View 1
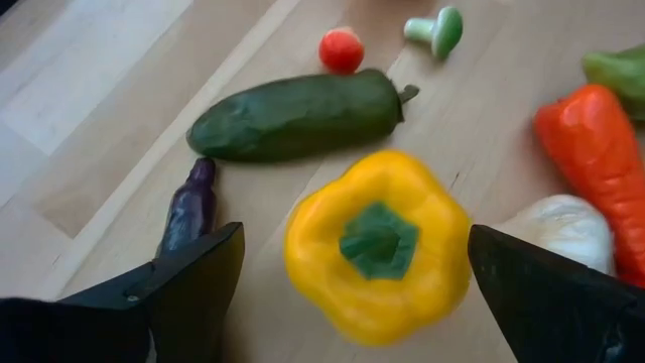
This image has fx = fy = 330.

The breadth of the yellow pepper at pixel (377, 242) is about 63 mm.
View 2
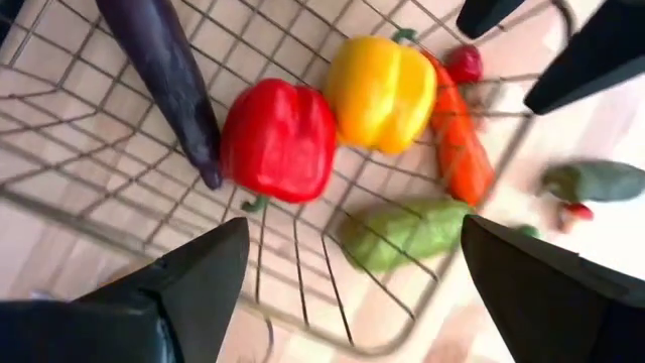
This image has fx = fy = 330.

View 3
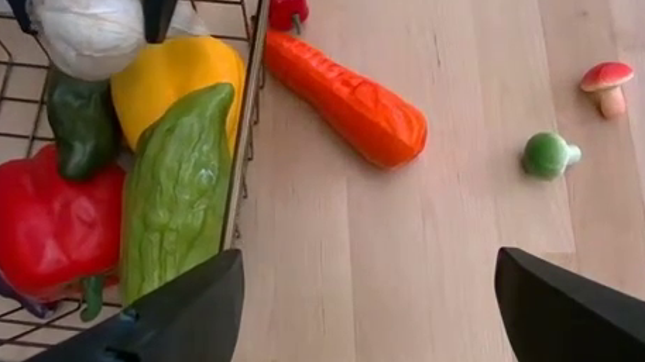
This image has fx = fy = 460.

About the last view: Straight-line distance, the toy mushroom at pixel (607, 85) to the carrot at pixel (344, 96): 168 mm.
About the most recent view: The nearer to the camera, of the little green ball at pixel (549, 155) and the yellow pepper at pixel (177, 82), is the yellow pepper.
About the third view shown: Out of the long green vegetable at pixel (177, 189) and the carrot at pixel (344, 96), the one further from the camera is the carrot.
